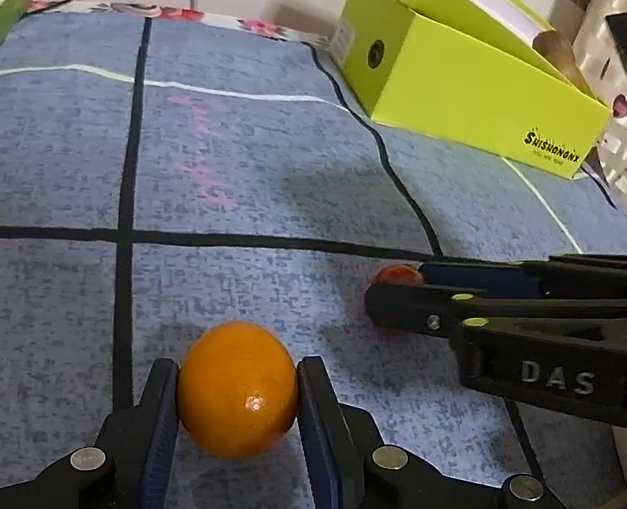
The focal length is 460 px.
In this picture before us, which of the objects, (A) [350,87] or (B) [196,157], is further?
(A) [350,87]

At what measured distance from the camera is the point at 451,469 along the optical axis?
15.6 centimetres

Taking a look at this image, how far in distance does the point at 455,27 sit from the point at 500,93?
0.245ft

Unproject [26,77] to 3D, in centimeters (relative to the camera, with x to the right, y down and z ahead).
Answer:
(-18.4, -11.9, 24.2)

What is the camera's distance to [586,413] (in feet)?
0.300

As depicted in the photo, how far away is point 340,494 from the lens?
73mm

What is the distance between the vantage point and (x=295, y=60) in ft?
1.270

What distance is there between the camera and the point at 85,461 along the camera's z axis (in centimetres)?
6.9

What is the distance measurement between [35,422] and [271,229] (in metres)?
0.133

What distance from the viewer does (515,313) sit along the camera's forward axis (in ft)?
0.416

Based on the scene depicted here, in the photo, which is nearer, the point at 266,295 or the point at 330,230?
the point at 266,295

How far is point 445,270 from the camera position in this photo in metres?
0.200

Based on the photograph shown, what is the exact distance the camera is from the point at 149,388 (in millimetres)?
97

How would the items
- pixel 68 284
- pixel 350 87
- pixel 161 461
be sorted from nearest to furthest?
pixel 161 461, pixel 68 284, pixel 350 87

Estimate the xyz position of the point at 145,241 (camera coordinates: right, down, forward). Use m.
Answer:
(-0.069, -0.006, 0.181)

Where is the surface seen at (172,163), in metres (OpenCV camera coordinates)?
(-0.072, -0.047, 0.225)

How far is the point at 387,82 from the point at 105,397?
297mm

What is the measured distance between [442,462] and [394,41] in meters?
0.291

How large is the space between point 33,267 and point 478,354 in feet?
0.512

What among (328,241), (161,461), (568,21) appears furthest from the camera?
(568,21)

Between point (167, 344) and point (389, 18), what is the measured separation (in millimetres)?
302

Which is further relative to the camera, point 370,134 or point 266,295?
point 370,134

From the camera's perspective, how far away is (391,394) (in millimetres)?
171
